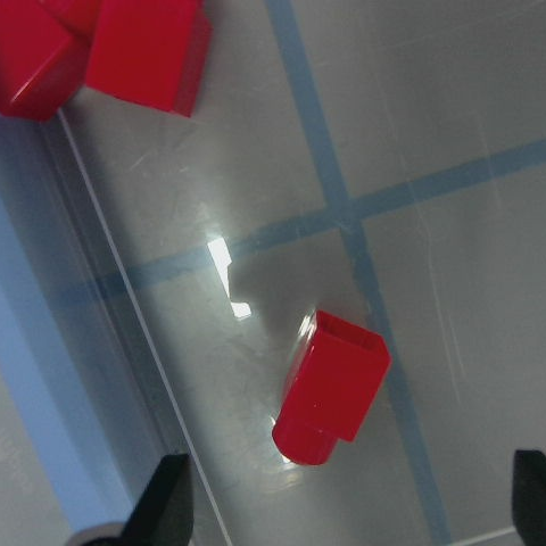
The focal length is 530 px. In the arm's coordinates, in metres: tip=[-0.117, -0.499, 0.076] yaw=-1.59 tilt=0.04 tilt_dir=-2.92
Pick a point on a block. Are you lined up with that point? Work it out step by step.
Block: pixel (333, 393)
Spot straight below the gripper: (339, 405)
Gap right in the picture ≈ -0.003 m
Gap up in the picture ≈ 0.006 m
Picture right, in the arm's axes = (cos(yaw), sin(yaw)) = (cos(-1.59), sin(-1.59)) = (-0.019, -1.000)
Picture up, in the arm's axes = (-sin(yaw), cos(yaw)) = (1.000, -0.019)
Move = gap right × picture right + gap up × picture up = -0.003 × (-0.019, -1.000) + 0.006 × (1.000, -0.019) = (0.006, 0.003) m
New position = tip + move = (-0.117, -0.499) + (0.006, 0.003) = (-0.111, -0.496) m
Distance to move = √(0.006² + 0.003²) = 0.007 m
Lined up (within 0.02 m)? 0.007 < 0.02, so yes
